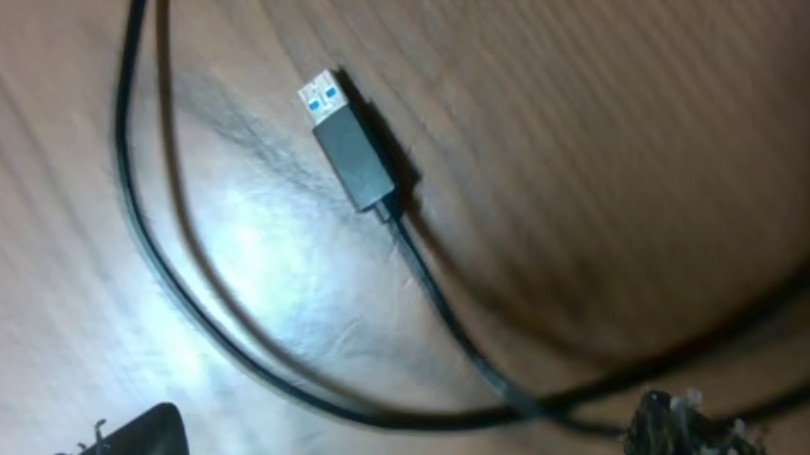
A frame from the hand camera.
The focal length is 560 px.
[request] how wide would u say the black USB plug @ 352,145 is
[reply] 14 mm
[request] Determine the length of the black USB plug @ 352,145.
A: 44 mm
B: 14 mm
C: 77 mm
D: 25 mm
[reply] A
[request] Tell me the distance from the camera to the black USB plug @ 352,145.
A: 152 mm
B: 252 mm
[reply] A
